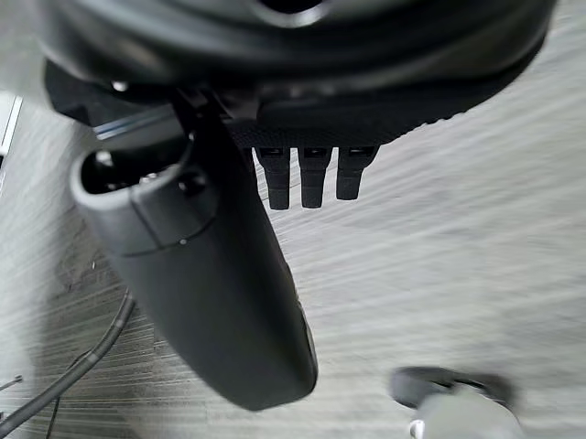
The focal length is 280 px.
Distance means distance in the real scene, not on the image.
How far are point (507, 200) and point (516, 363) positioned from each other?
0.28 metres

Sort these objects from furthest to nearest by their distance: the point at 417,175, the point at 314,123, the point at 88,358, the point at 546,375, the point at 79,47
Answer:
the point at 88,358 → the point at 417,175 → the point at 546,375 → the point at 314,123 → the point at 79,47

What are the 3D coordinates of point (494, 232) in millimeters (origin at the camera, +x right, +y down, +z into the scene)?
(365, 18, 510)

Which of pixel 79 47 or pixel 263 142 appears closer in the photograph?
pixel 79 47

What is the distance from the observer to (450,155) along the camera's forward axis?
582 millimetres

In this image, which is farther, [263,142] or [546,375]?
[546,375]

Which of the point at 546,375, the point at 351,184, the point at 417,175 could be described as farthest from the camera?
the point at 417,175

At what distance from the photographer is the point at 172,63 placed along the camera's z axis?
0.144 feet

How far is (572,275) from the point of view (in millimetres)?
441

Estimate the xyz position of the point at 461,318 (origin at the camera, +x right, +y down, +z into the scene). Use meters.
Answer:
(0.301, 0.176, 0.507)

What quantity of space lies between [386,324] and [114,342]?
3.462ft

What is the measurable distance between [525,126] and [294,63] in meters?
0.67

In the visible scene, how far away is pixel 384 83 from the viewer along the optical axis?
0.05m

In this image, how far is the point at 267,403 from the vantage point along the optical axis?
3.12 inches

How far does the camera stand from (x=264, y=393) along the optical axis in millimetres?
76

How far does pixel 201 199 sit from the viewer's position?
4.8 cm

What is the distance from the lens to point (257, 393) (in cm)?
7.5

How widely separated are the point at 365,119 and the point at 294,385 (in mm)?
73

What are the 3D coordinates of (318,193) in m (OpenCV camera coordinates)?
(0.012, -0.018, 0.164)

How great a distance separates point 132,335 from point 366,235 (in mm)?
957

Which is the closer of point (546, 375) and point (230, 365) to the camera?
point (230, 365)

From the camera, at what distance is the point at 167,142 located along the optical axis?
49 mm

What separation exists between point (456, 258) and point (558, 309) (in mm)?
165
